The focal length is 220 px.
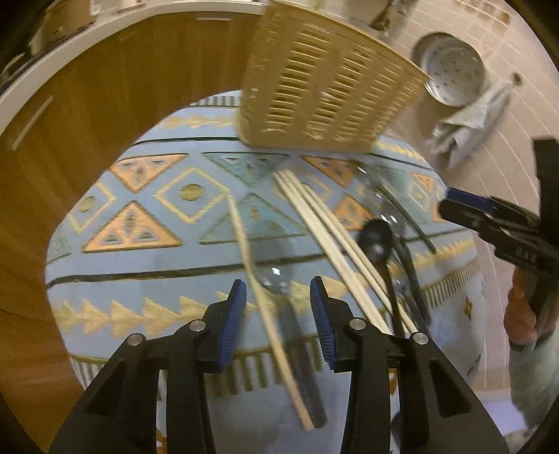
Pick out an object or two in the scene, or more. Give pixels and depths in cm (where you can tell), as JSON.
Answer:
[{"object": "clear spoon", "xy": [280, 279]}, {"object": "grey towel", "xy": [465, 123]}, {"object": "beige slotted utensil holder", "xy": [325, 86], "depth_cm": 15.3}, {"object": "blue patterned cloth", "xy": [146, 217], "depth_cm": 14.3}, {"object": "metal colander", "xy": [450, 70]}]

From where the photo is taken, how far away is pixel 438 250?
23.9cm

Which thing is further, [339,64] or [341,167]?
[341,167]

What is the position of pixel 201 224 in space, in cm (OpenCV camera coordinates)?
(-5.9, -0.5, 15.6)

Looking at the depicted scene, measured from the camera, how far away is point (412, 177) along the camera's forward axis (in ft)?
0.96

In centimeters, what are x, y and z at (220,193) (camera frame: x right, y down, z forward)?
(-4.9, -3.1, 17.2)

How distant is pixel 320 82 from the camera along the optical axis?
14.8cm

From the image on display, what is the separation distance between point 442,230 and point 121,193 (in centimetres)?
40.5

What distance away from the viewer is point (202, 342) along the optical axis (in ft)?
0.22

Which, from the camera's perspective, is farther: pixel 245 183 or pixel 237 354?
pixel 245 183

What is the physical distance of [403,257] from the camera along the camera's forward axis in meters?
0.21

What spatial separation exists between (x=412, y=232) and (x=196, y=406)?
274mm

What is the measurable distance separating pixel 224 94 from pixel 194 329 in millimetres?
272

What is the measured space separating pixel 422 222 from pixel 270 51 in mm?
273

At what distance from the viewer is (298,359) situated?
0.14 meters

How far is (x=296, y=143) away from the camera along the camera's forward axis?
215mm

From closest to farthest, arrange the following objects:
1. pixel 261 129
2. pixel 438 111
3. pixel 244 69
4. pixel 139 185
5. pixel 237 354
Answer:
pixel 237 354, pixel 139 185, pixel 261 129, pixel 438 111, pixel 244 69

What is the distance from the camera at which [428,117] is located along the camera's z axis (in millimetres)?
547
